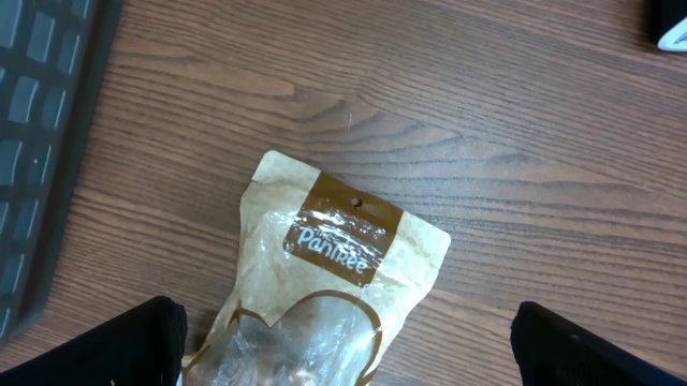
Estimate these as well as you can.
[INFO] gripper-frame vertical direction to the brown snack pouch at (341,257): Down.
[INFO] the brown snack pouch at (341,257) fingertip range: 15.6 cm.
